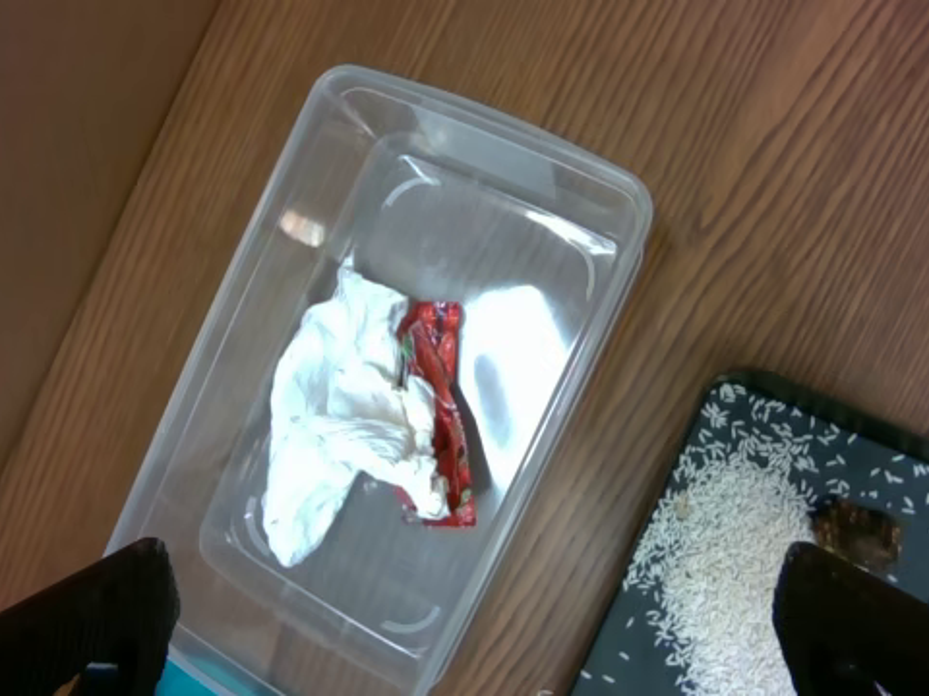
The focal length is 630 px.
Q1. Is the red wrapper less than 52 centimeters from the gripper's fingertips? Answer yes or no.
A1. yes

